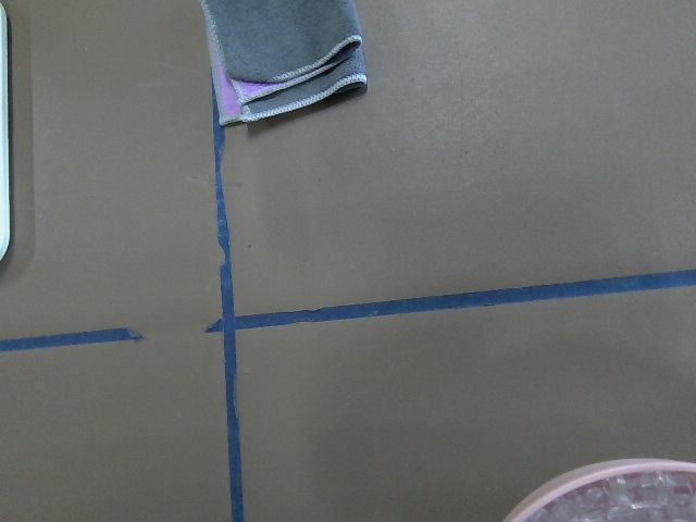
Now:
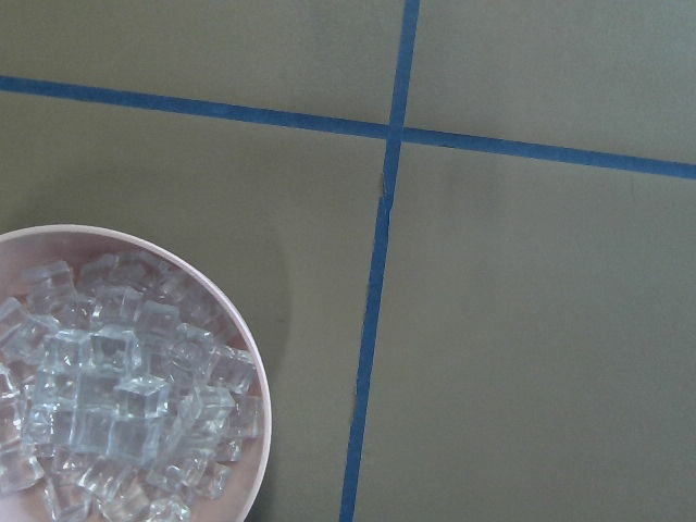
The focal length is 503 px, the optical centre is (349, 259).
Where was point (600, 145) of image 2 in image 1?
out of view
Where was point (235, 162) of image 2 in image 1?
[666, 333]
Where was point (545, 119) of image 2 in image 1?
out of view
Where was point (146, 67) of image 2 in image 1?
[544, 259]
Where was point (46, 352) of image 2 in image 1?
out of view
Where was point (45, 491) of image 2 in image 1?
out of view
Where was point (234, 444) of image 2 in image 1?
out of view
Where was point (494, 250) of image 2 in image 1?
out of view
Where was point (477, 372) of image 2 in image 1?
out of view
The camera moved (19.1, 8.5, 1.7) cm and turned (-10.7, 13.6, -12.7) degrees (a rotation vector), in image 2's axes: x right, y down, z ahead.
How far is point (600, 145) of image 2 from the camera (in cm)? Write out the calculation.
In image 1: out of view, so can't triangulate
Depth ≈ 35.3 cm
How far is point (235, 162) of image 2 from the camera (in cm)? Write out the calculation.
In image 1: (666, 333)
Lens distortion: small
Without the rotation = (666, 333) rotated by (10.7, -13.6, 12.7) degrees = (504, 283)
Parallax in x = 504 - 235 = 269 px
Pixels from centre = 504 - 349 = 155 px
Depth = (focal length × move right - pixels from centre × move ahead) / parallax = (503 × 19.1 - 155 × 1.7) / 269 = (9607.3 - 263.5) / 269 = 9343.8 / 269 = 34.7 cm
